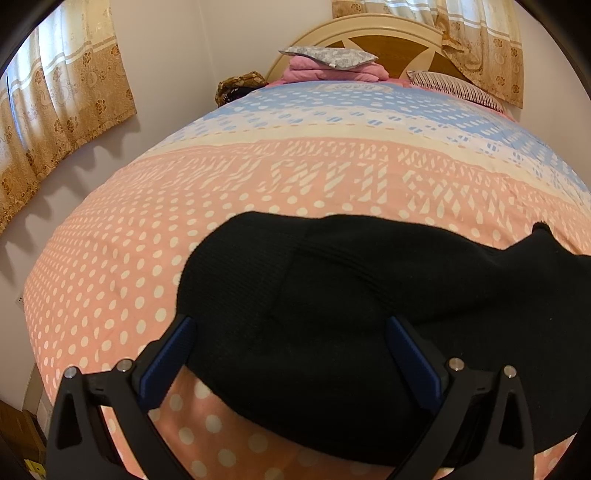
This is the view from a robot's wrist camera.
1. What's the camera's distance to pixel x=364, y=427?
2.9 inches
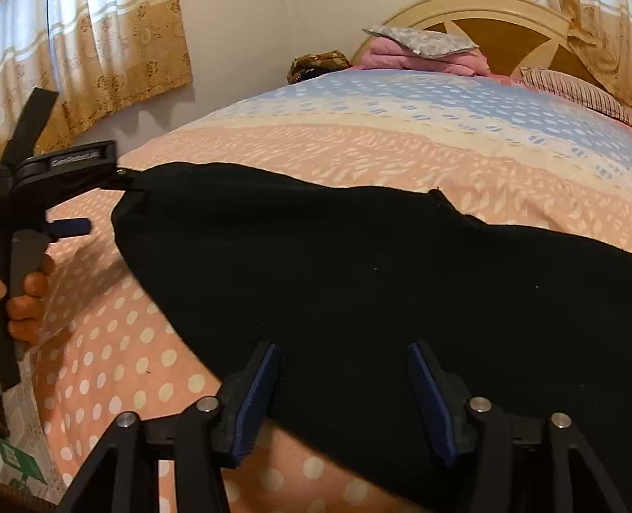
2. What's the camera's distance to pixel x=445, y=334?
4.4 inches
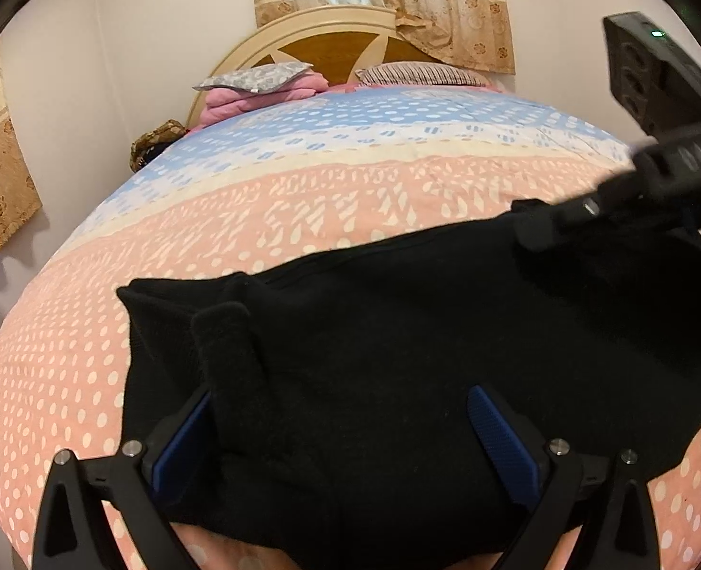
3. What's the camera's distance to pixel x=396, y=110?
23.0 inches
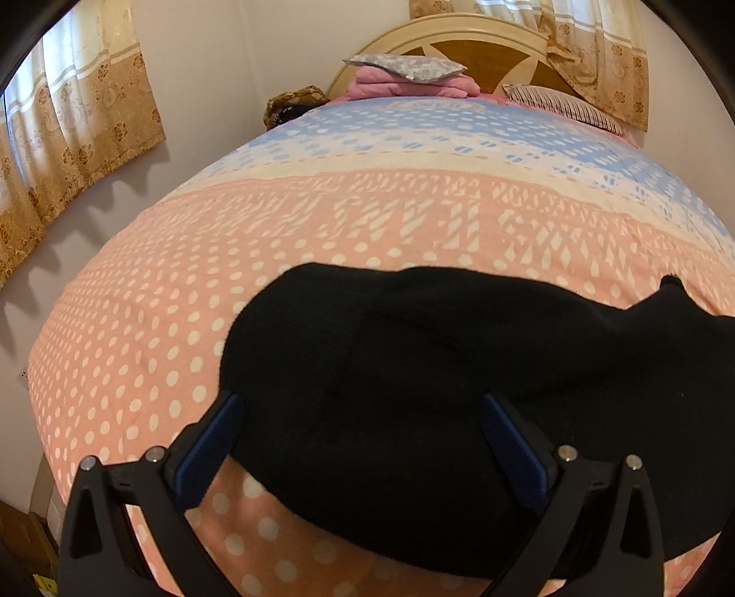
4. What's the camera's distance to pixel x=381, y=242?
7.7 inches
